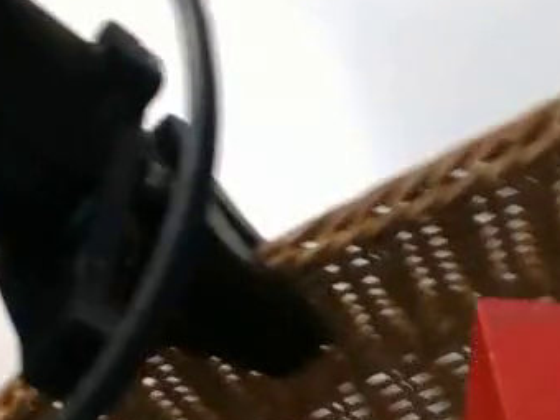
- camera distance: the spot at pixel (x=468, y=186) less than the spot at pixel (x=366, y=157)?
[1] No
[2] Yes
- 2
- How far away from the viewer does the spot at pixel (x=445, y=175) sit?
[1] 12.6 inches
[2] 6.9 inches
[3] 41.6 inches
[4] 22.9 inches
- 1
- I'd like the distance from the camera to the spot at pixel (x=524, y=0).
[1] 23.4 inches
[2] 40.0 inches
- 1
- Camera-to-spot at pixel (x=130, y=219) range?
[1] 40.7 inches
[2] 9.8 inches
[3] 82.9 inches
[4] 20.0 inches
- 2
- How far into the scene is the spot at pixel (x=30, y=28), counting from the camera?
[1] 5.2 inches
[2] 9.6 inches
- 2
- How much is the distance from the spot at pixel (x=366, y=157) to the spot at pixel (x=30, y=28)?
[1] 9.2 inches
[2] 13.5 inches
- 2
- Tell me the distance from the viewpoint to the spot at pixel (x=14, y=183).
[1] 40.9 inches
[2] 15.6 inches
[3] 25.2 inches
[4] 9.6 inches
- 4
- How far off is the spot at pixel (x=468, y=186) from the spot at pixel (x=524, y=0)?
[1] 17.5 inches
[2] 12.2 inches
[3] 25.2 inches
[4] 8.5 inches
- 2
